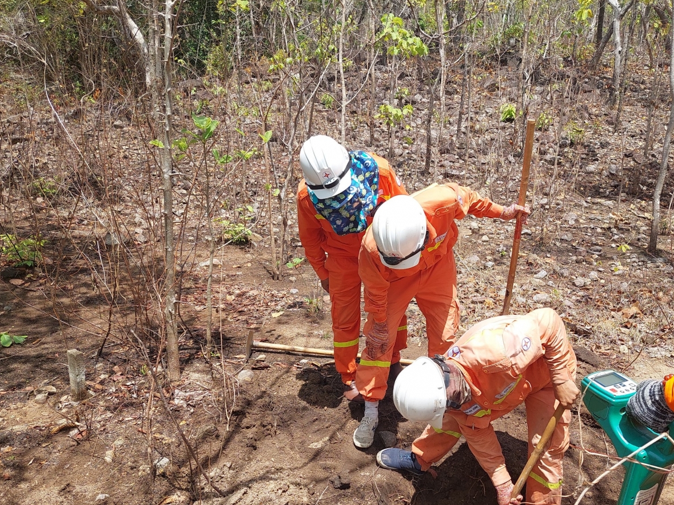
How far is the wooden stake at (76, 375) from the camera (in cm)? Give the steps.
Opposite edges: (74, 349), (80, 400)
Real span ≈ 31.7 cm
Span in the image = √((80 - 74)² + (400 - 349)²) = 51 px
Focal length ≈ 530 px
Distance = focal length · real span / span in the image = 530 · 31.7 / 51 = 329.4 cm
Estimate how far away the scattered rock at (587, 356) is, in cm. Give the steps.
Opposite edges: (573, 349), (602, 363)
Real span ≈ 23.2 cm
Span in the image = √((602 - 573)² + (363 - 349)²) = 32 px
Distance = focal length · real span / span in the image = 530 · 23.2 / 32 = 384.2 cm
